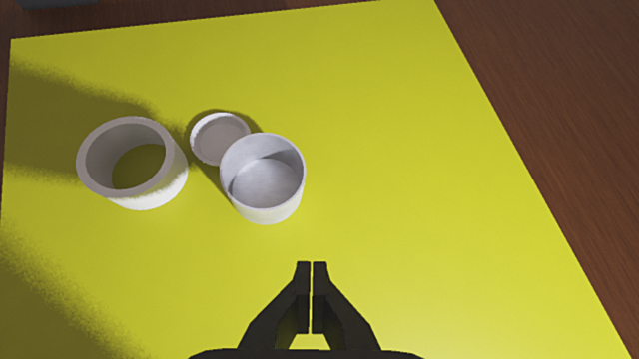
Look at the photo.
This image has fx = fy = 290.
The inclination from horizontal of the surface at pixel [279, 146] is 90°.
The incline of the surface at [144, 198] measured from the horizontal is 90°.
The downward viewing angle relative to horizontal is 69°.
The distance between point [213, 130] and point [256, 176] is 84 mm.
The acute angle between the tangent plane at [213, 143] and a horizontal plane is 0°.
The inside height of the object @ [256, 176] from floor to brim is 61 mm.
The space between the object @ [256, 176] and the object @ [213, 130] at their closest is 5 mm.
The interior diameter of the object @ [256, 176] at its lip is 81 mm.
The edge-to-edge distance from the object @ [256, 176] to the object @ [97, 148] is 53 mm.
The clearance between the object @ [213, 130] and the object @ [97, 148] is 11 mm.
